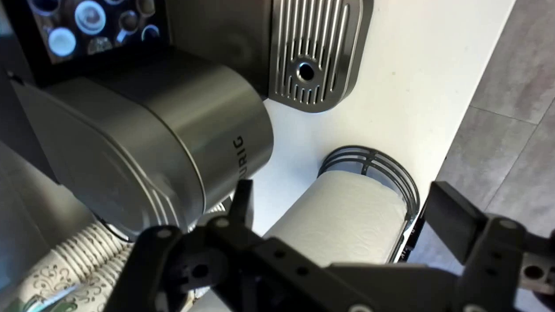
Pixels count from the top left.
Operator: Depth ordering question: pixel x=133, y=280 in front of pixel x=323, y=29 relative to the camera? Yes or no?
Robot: yes
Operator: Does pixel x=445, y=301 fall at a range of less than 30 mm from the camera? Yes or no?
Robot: no
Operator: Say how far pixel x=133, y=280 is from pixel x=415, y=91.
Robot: Just about 396 mm.
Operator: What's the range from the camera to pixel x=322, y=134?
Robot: 508 mm, roughly.
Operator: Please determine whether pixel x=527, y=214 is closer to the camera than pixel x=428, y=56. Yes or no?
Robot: no
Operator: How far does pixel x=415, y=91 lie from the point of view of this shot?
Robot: Somewhere near 402 mm.
